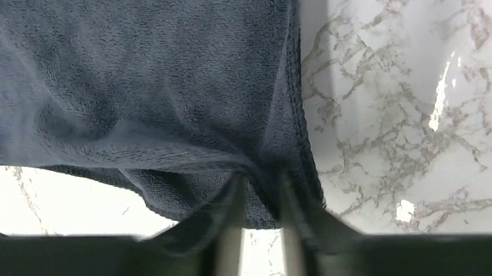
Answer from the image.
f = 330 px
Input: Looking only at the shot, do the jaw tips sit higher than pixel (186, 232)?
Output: yes
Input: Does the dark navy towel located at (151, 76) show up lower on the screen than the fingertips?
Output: no
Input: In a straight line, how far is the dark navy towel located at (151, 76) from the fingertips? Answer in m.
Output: 0.077 m
